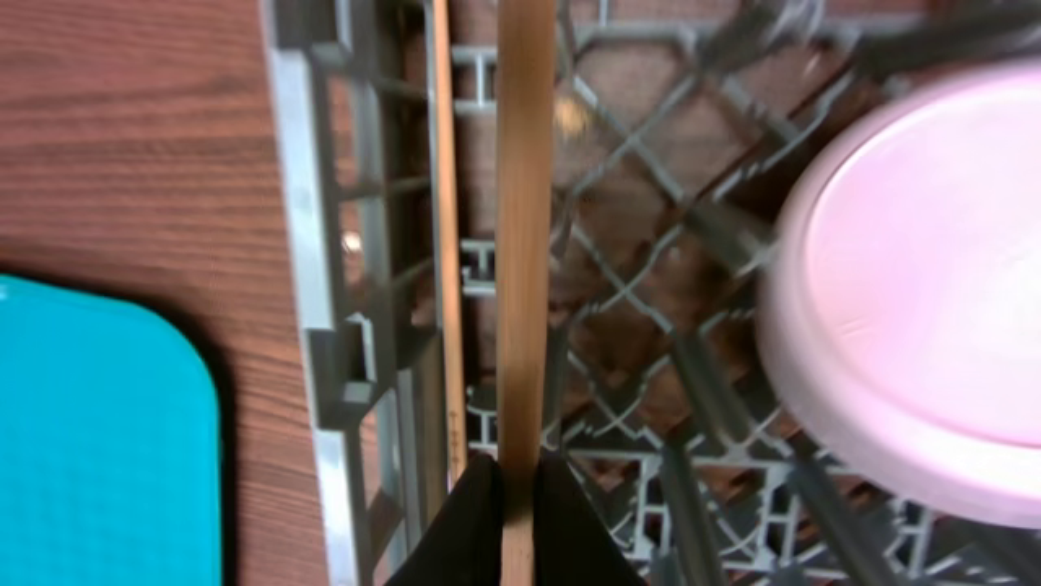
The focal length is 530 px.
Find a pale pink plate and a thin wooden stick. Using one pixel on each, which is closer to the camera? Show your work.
Pale pink plate: at (901, 292), depth: about 12.3 cm
Thin wooden stick: at (522, 355), depth: about 8.7 cm
Comparison: 8.7 < 12.3
Answer: thin wooden stick
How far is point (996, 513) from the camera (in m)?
0.124
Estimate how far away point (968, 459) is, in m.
0.114
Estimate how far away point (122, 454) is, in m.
0.286
